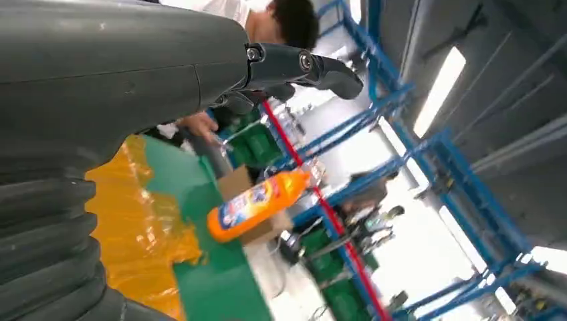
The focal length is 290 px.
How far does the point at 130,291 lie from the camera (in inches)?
15.59

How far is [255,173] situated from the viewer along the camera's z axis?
0.849m
